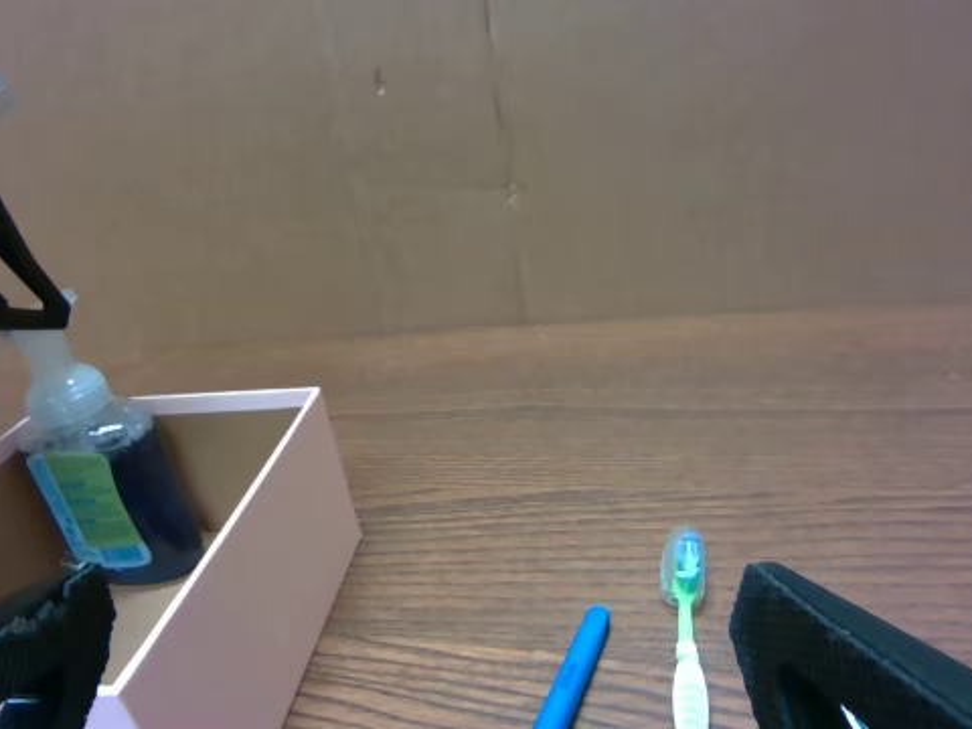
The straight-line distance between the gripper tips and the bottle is 31.2 centimeters.
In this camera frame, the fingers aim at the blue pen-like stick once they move down.
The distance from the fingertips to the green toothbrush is 25.9 centimeters.
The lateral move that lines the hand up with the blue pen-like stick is 8.0 centimeters right.
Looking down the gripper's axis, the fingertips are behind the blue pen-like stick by 14.7 centimeters.
